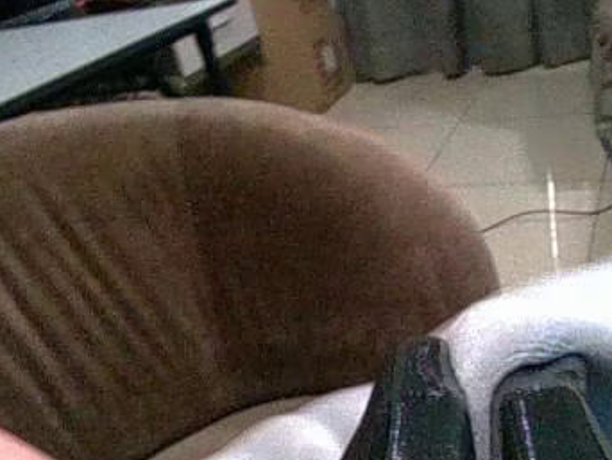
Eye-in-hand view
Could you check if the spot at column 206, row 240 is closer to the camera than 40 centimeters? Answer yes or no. No
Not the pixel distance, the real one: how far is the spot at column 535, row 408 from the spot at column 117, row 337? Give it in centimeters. 73.6 centimeters
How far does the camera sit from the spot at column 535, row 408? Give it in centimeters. 7.4 centimeters
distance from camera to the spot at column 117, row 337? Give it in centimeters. 77.1 centimeters
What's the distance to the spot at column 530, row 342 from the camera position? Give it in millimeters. 87 millimeters
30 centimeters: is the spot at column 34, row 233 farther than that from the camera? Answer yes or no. Yes
